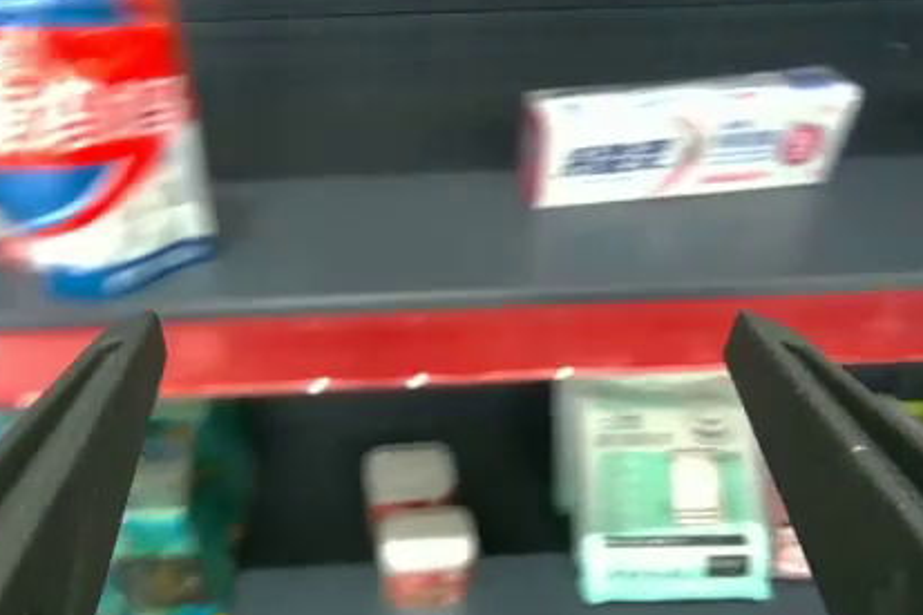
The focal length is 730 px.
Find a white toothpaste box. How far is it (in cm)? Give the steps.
Location: (731, 133)
Endpoints: (687, 84), (697, 193)
Span in the image = √((697 − 687)² + (193 − 84)²) = 109 px
Real span ≈ 6.6 cm
Depth = focal length × real span / span in the image = 730 × 6.6 / 109 = 44.2 cm
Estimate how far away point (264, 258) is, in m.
0.422
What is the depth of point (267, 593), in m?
0.718
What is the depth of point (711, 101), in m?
0.418
